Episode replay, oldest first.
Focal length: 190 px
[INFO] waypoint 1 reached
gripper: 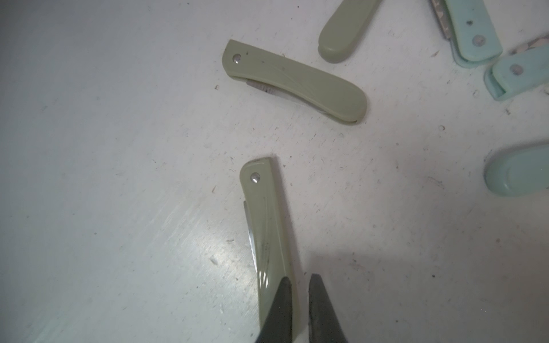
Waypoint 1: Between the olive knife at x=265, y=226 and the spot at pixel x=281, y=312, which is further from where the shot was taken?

olive knife at x=265, y=226

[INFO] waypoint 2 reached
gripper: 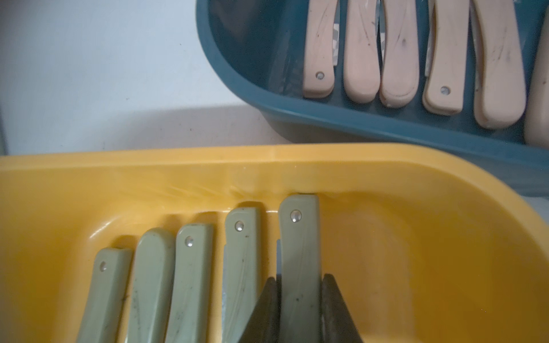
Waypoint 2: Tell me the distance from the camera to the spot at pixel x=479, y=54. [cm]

12.3

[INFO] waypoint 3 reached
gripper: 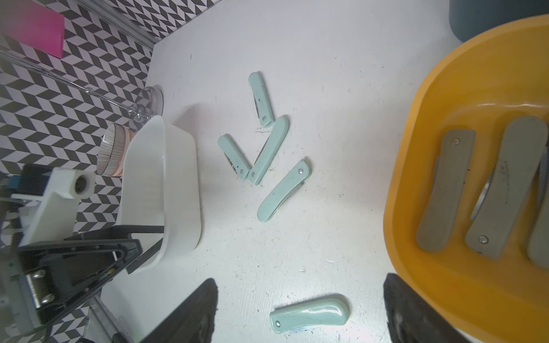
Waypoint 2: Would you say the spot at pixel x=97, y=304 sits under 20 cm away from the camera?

Yes

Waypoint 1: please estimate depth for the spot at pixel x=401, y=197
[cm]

11.6

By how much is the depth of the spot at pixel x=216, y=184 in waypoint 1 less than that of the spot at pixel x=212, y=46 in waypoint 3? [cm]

27.1

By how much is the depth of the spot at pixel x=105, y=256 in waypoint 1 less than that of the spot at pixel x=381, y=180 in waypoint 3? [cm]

6.9

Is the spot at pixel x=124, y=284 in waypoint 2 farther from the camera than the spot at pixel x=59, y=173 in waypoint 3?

No

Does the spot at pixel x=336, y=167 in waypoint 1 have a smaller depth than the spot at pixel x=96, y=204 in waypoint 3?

Yes

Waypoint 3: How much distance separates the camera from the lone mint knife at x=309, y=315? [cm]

20.2

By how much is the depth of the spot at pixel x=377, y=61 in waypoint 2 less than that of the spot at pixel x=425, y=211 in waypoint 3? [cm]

4.1

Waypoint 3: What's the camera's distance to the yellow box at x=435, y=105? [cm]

15.4

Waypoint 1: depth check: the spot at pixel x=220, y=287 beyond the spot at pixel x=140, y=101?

No

